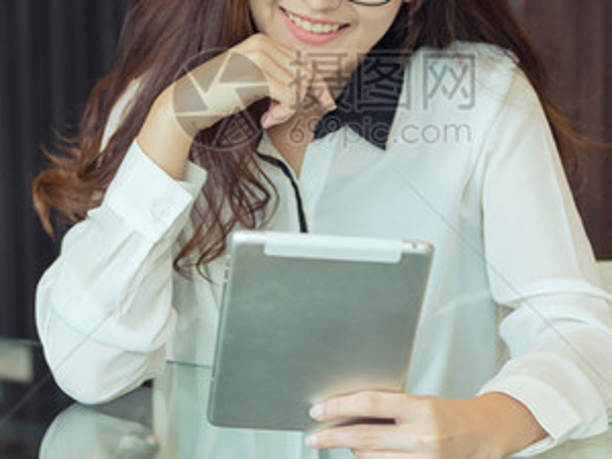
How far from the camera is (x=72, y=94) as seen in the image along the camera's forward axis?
10.0 feet

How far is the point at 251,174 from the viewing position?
152 centimetres

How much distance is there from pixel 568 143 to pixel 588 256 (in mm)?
156

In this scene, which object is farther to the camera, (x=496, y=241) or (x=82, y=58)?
(x=82, y=58)

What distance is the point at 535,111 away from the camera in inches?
60.9

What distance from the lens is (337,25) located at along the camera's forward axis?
4.63ft

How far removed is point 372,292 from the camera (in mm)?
1119

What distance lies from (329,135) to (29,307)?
1693 millimetres

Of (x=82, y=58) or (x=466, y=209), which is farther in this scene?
(x=82, y=58)

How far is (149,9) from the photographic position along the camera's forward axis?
154cm

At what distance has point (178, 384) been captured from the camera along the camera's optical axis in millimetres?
1446

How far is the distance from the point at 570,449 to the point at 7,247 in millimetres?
2009

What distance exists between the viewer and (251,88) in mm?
1370

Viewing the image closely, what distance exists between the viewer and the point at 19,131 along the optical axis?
310cm

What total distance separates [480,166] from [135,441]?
42cm

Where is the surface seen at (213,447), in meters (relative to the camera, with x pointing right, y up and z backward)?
(-0.07, -0.17, -1.29)

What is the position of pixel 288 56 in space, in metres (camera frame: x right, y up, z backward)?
(-0.01, 0.15, -1.39)

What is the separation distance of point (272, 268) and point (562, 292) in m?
0.42

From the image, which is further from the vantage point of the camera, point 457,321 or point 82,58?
point 82,58

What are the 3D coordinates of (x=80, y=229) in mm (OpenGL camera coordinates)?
(-200, 0, -1456)

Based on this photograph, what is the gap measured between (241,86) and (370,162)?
219 millimetres
